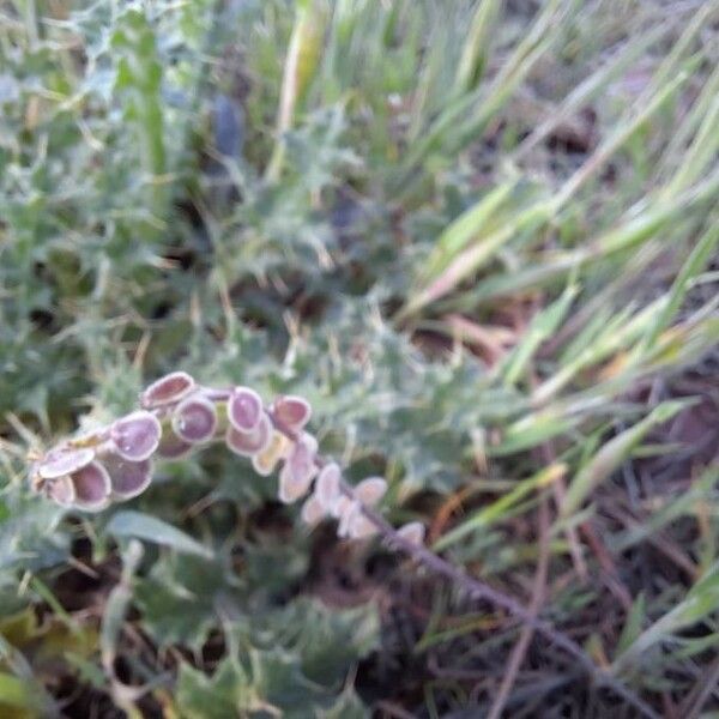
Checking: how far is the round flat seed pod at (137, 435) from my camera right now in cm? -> I'd say 12.7 cm.
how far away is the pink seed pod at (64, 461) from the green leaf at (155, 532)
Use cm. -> approx 2.6 cm
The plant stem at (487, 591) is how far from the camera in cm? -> The camera is 15.2 cm from the plant stem at (487, 591).
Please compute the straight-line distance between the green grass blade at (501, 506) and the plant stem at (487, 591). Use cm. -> Estimated: 1.3 cm.
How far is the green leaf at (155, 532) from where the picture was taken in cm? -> Close to 15.0 cm.
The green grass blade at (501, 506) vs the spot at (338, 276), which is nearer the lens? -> The green grass blade at (501, 506) is the nearer one.
